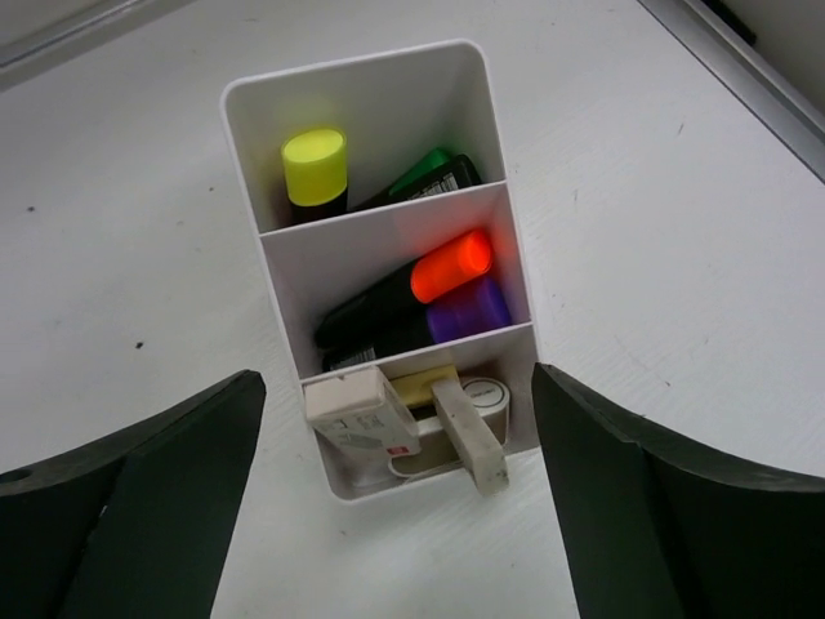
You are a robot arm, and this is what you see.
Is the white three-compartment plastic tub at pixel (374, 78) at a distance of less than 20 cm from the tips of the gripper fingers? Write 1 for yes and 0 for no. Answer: 1
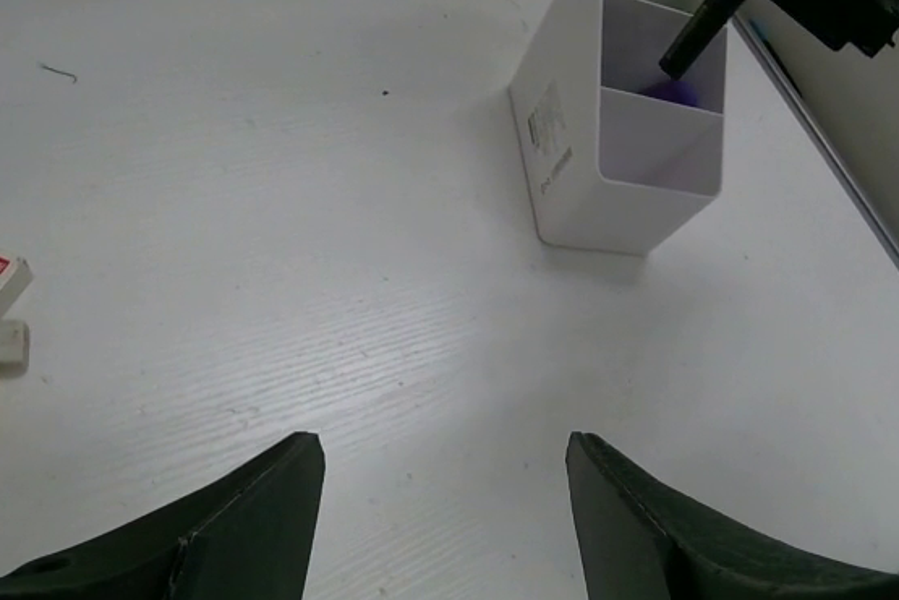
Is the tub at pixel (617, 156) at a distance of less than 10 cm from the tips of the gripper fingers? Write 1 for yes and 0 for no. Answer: 0
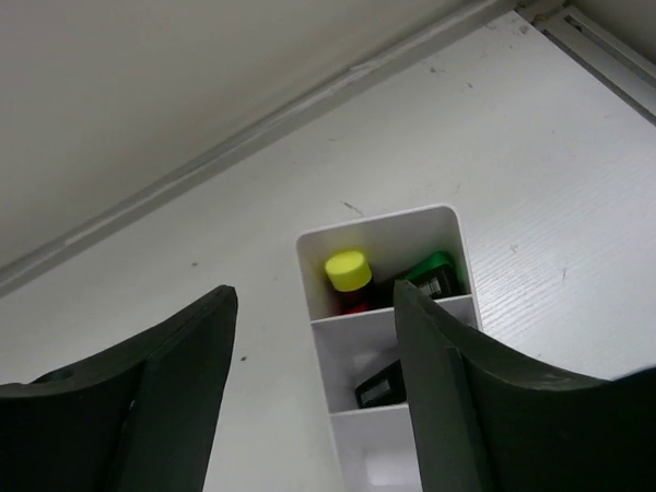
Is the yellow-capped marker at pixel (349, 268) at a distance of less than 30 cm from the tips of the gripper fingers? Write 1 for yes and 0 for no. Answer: 1
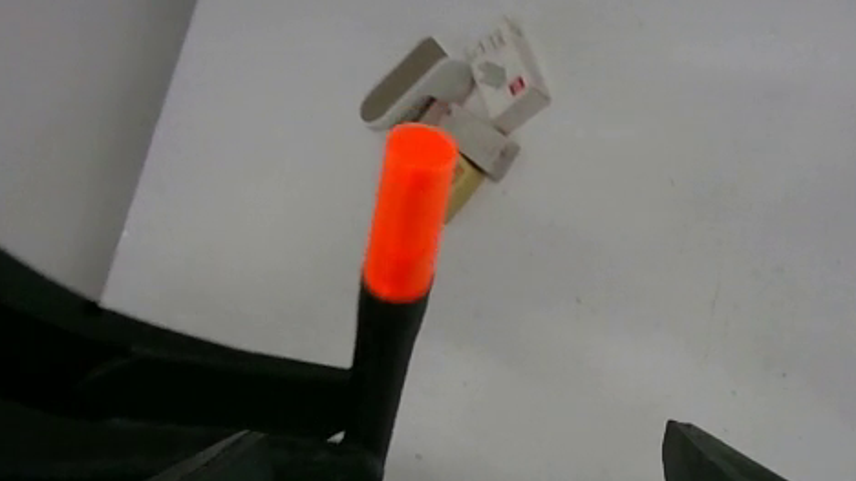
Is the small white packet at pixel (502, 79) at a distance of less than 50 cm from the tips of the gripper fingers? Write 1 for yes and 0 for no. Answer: 1
